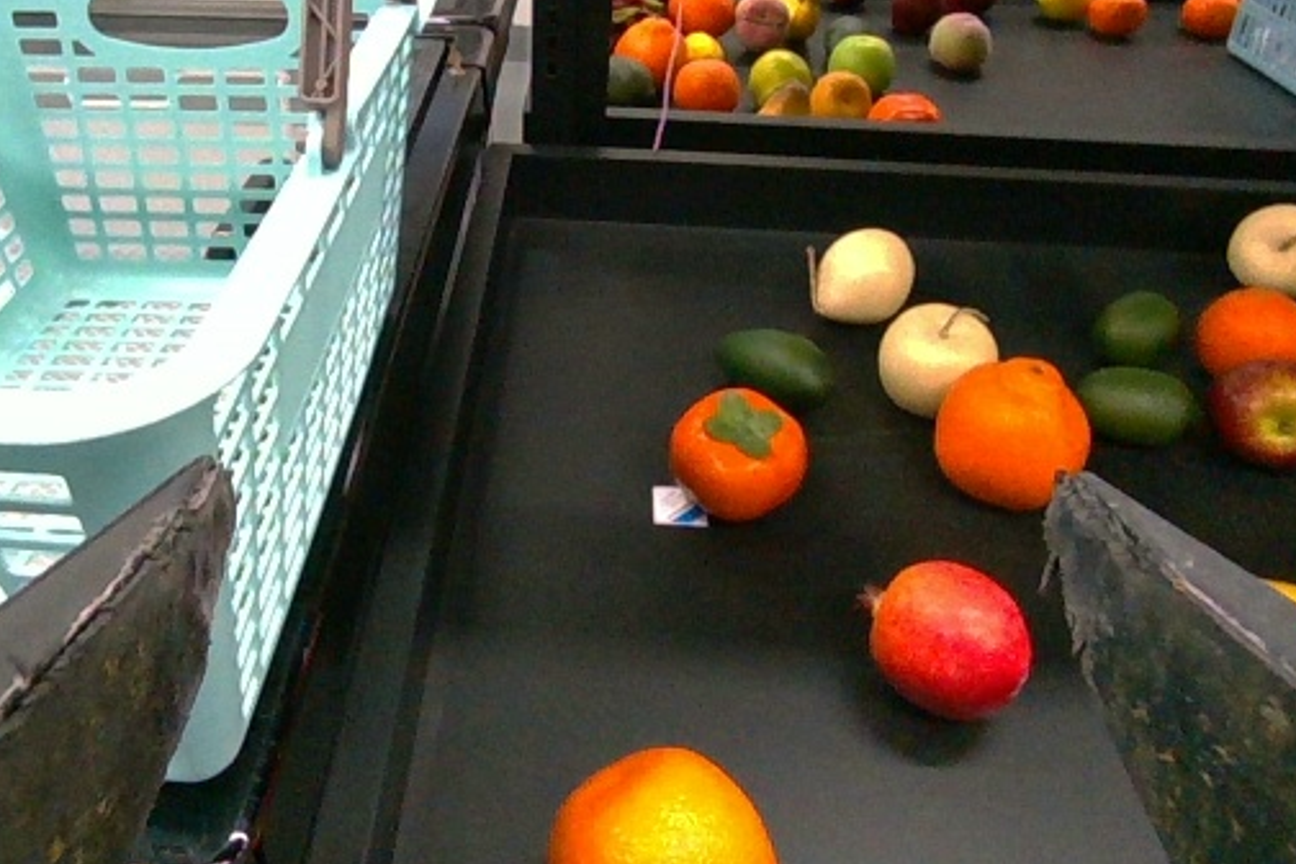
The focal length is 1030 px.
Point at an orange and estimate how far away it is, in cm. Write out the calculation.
Location: (662, 829)
Edges: (556, 817), (762, 817)
Size in pixels = 762 - 556 = 206 px
Real size ≈ 9.0 cm
Distance from the camera = focal length * real size / size in pixels = 1030 * 9.0 / 206 = 45.0 cm
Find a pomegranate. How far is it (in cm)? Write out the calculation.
Location: (950, 636)
Edges: (882, 678), (1016, 602)
Size in pixels = sqrt((1016 - 882)^2 + (678 - 602)^2) = 154 px
Real size ≈ 8.0 cm
Distance from the camera = focal length * real size / size in pixels = 1030 * 8.0 / 154 = 53.5 cm
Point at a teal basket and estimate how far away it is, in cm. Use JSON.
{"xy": [32, 299], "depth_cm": 57.1}
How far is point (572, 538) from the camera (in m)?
0.656
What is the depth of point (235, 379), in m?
0.231
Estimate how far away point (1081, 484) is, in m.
0.095
